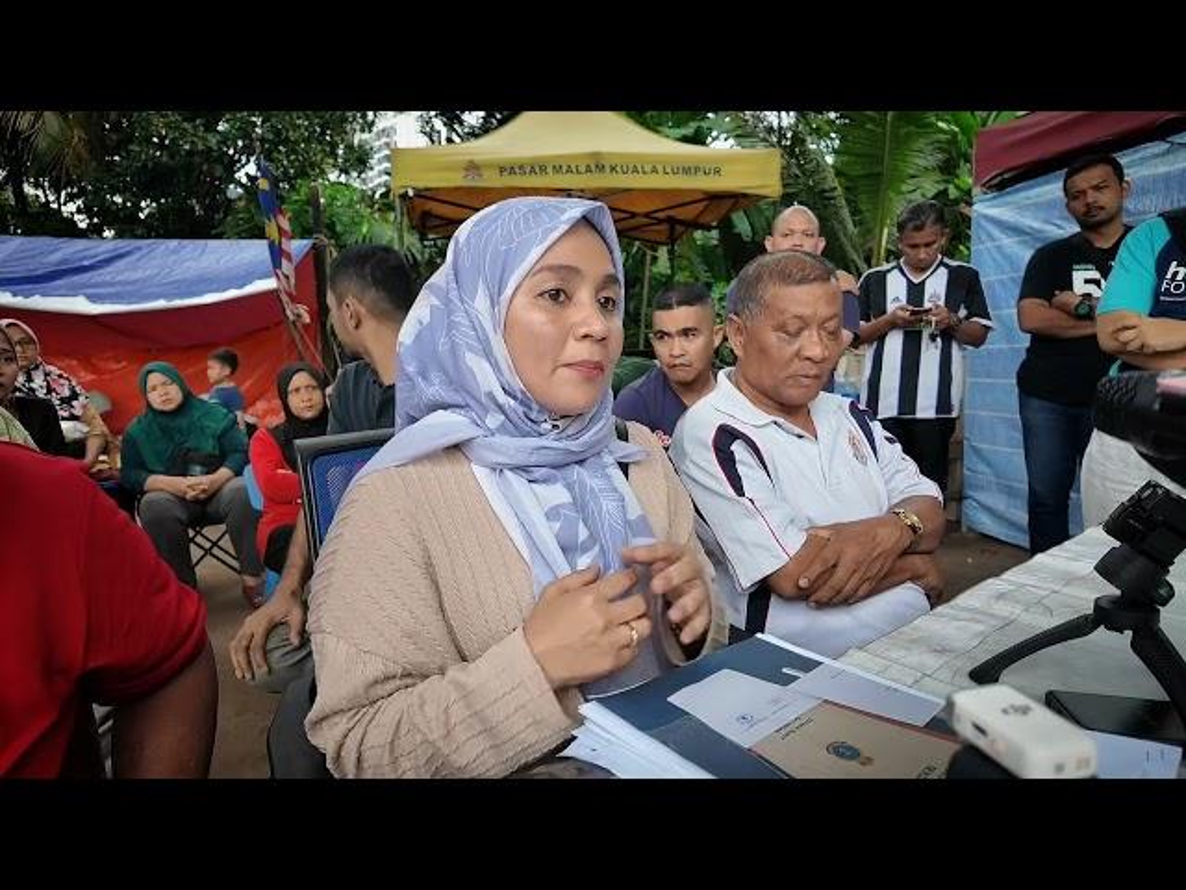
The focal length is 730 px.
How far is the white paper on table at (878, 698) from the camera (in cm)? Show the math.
Edge pixels: (804, 674), (938, 714)
Actual size ≈ 18.6 cm
Size in the image = √((938 − 804)² + (714 − 674)²) = 140 px
Depth = focal length × actual size ÷ size in the image = 730 × 18.6 ÷ 140 = 97.0 cm
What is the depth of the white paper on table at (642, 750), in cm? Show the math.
Edge pixels: (582, 722), (714, 777)
Actual size ≈ 16.3 cm
Size in the image = √((714 − 582)² + (777 − 722)²) = 143 px
Depth = focal length × actual size ÷ size in the image = 730 × 16.3 ÷ 143 = 83.2 cm
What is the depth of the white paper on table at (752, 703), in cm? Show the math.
Edge pixels: (668, 699), (818, 703)
Actual size ≈ 19.0 cm
Size in the image = √((818 − 668)² + (703 − 699)²) = 150 px
Depth = focal length × actual size ÷ size in the image = 730 × 19.0 ÷ 150 = 92.5 cm
